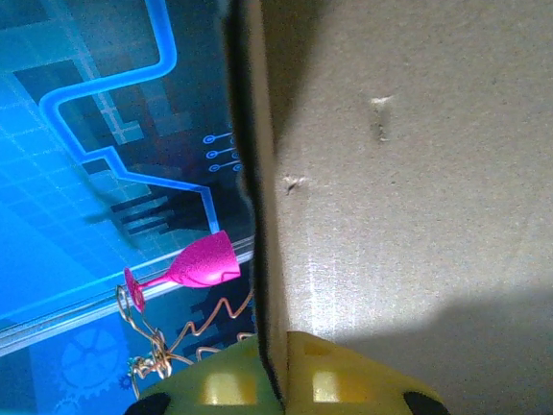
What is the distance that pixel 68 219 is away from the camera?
0.563 metres

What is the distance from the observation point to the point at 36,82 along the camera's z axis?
1.187 feet

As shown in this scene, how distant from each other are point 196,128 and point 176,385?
46.6cm

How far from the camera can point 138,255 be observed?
0.749m

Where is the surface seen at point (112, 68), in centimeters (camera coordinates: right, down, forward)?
(-16.5, -14.0, 38.0)

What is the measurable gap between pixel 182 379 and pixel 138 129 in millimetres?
445

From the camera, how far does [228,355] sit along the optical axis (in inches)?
3.01

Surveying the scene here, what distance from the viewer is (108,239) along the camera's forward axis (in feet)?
2.152

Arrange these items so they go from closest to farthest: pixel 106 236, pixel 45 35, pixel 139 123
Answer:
pixel 45 35
pixel 139 123
pixel 106 236

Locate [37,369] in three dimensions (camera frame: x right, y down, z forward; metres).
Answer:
(-0.496, 0.337, 0.774)

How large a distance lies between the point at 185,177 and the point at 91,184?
0.134 metres

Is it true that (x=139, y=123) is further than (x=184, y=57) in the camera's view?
Yes

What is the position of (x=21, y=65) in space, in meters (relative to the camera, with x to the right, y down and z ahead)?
(-0.233, -0.129, 0.343)

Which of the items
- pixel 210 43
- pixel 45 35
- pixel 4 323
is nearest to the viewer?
pixel 45 35

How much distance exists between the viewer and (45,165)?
45.6 cm

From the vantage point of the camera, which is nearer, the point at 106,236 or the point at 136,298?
the point at 136,298

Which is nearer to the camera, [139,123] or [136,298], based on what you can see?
[139,123]

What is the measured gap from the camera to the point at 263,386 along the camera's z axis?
0.068m

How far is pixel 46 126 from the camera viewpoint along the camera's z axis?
0.410 m

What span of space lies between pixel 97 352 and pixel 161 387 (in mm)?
862

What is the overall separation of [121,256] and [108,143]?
0.331 metres

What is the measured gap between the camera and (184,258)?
59.8 centimetres

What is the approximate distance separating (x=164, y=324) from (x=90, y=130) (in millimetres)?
529
